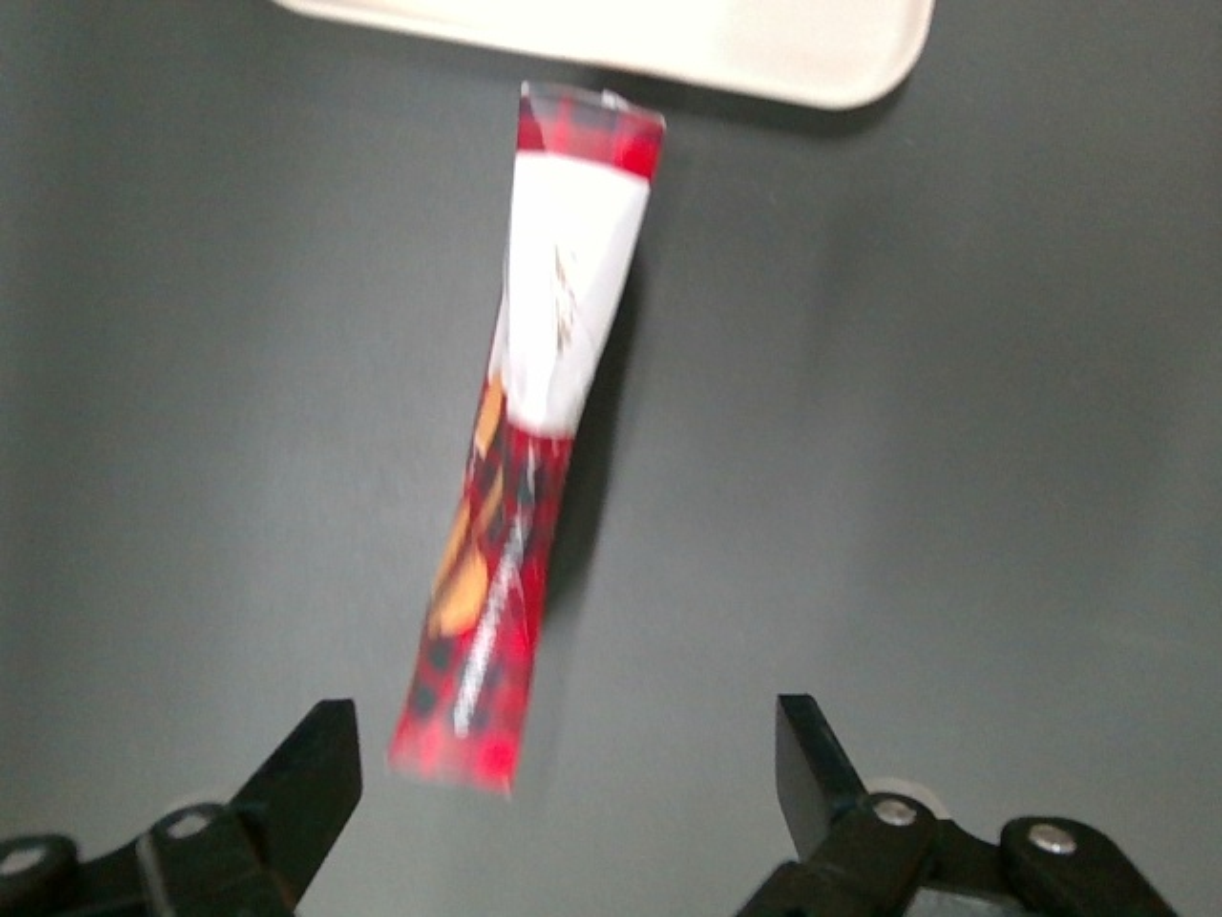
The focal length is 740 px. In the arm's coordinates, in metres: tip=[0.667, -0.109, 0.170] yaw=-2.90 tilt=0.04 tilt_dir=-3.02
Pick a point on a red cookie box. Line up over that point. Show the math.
Red cookie box: at (531, 451)
Where the gripper would land: (571, 529)
Offset right in the image ≈ -0.008 m
Offset up in the image ≈ 0.049 m
Image right, in the arm's axes = (cos(yaw), sin(yaw)) = (cos(-2.90), sin(-2.90)) = (-0.971, -0.239)
Image up, in the arm's axes = (-sin(yaw), cos(yaw)) = (0.239, -0.971)
Move = offset right × image right + offset up × image up = -0.008 × (-0.971, -0.239) + 0.049 × (0.239, -0.971) = (0.019, -0.046) m
New position = tip + move = (0.667, -0.109) + (0.019, -0.046) = (0.686, -0.155) m
Distance to move = √(0.019² + (-0.046)²) = 0.050 m
Lined up to begin with (within 0.02 m)? 0.050 ≥ 0.02, so no
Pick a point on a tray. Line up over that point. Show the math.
Tray: at (764, 50)
Where the gripper would land: (571, 529)
Offset right in the image ≈ 0.080 m
Offset up in the image ≈ 0.190 m
Image right, in the arm's axes = (cos(yaw), sin(yaw)) = (cos(-2.90), sin(-2.90)) = (-0.971, -0.239)
Image up, in the arm's axes = (-sin(yaw), cos(yaw)) = (0.239, -0.971)
Move = offset right × image right + offset up × image up = 0.080 × (-0.971, -0.239) + 0.190 × (0.239, -0.971) = (-0.032, -0.204) m
New position = tip + move = (0.667, -0.109) + (-0.032, -0.204) = (0.635, -0.313) m
Distance to move = √((-0.032)² + (-0.204)²) = 0.206 m
Lined up to begin with (within 0.02 m)? 0.206 ≥ 0.02, so no
